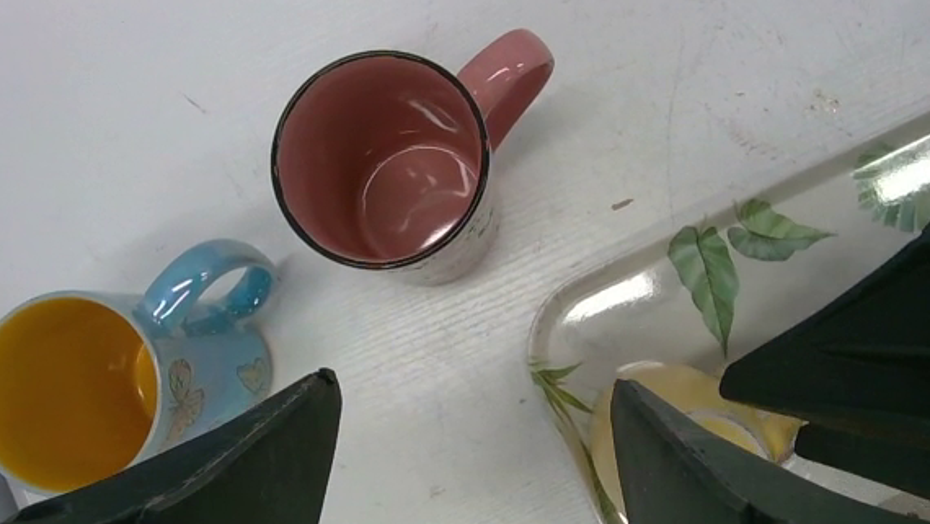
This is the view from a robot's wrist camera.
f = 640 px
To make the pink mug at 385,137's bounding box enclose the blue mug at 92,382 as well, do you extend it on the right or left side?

Left.

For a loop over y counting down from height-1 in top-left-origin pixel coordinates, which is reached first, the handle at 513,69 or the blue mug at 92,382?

The blue mug.

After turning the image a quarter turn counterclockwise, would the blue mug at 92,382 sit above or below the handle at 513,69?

Below.

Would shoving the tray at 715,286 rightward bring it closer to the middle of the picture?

No.

